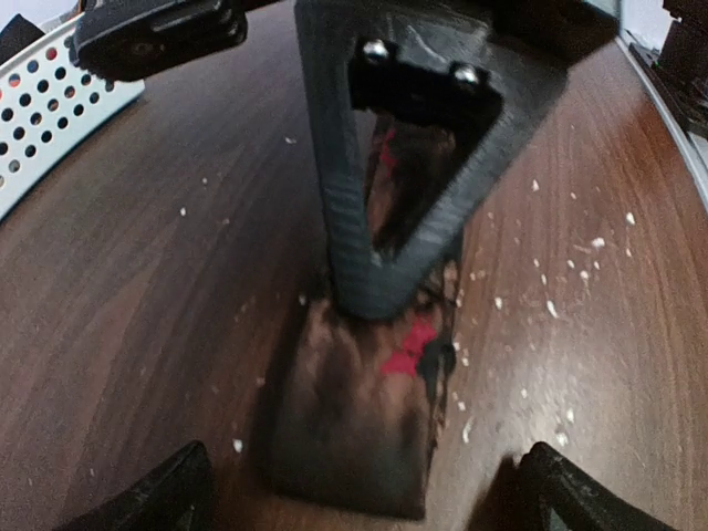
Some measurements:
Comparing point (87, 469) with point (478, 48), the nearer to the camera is point (478, 48).
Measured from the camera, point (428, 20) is 7 cm away.
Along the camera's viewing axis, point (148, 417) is 11 cm out.
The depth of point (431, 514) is 9 cm.
